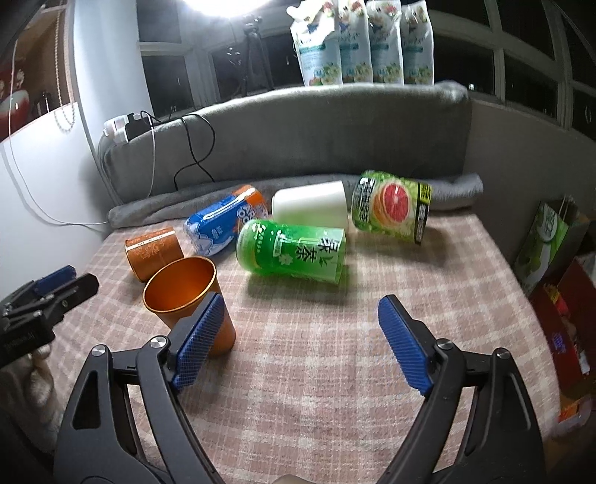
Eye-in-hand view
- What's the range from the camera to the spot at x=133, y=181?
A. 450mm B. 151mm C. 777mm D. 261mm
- A
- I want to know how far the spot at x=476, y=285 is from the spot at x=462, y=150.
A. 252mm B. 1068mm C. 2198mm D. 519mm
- A
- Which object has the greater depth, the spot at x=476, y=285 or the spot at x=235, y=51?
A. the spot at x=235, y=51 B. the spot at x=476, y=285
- A
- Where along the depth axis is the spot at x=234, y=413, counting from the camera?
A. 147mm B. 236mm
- A
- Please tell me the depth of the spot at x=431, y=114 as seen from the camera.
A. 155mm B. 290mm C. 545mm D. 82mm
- B
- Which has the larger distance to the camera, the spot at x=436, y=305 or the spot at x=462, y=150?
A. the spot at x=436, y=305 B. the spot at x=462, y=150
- B
